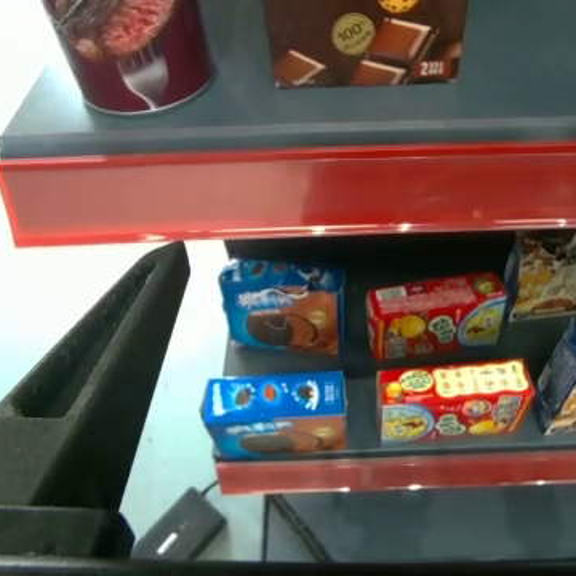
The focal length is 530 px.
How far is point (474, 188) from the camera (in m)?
0.244
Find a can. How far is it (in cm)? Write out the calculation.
Position in the image: (135, 47)
Opposite edges: (68, 56), (208, 56)
Span in the image = 208 - 68 = 140 px
Actual span ≈ 6.2 cm
Depth = focal length × actual span / span in the image = 530 × 6.2 / 140 = 23.5 cm
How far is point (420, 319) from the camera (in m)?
0.579
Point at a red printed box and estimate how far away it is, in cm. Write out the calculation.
Position in the image: (431, 314)
Opposite edges: (369, 325), (502, 307)
Span in the image = √((502 - 369)² + (325 - 307)²) = 134 px
Actual span ≈ 15.0 cm
Depth = focal length × actual span / span in the image = 530 × 15.0 / 134 = 59.3 cm
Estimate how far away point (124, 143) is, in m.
0.242
